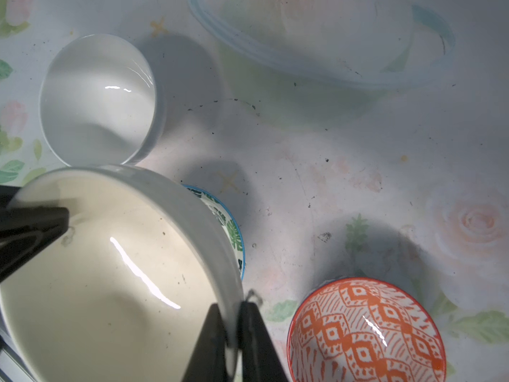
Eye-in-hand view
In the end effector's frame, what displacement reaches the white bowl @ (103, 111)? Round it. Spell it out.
Fifteen centimetres left; two centimetres up; twenty-two centimetres forward
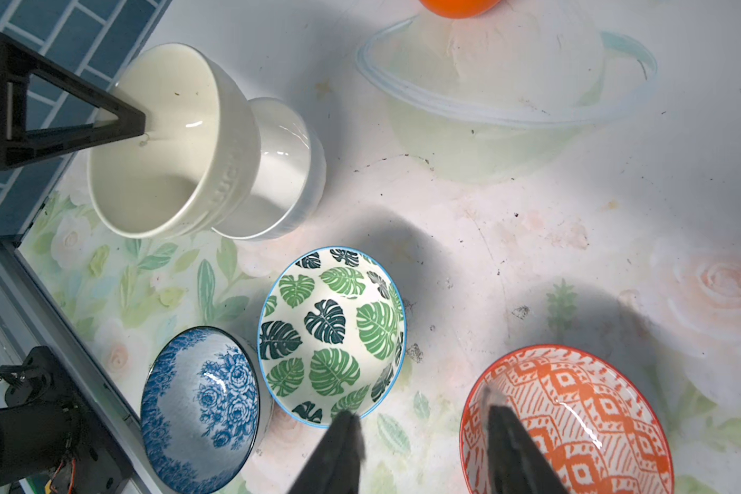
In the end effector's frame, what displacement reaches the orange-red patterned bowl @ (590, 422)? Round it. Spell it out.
Twelve centimetres right; fourteen centimetres down; ten centimetres forward
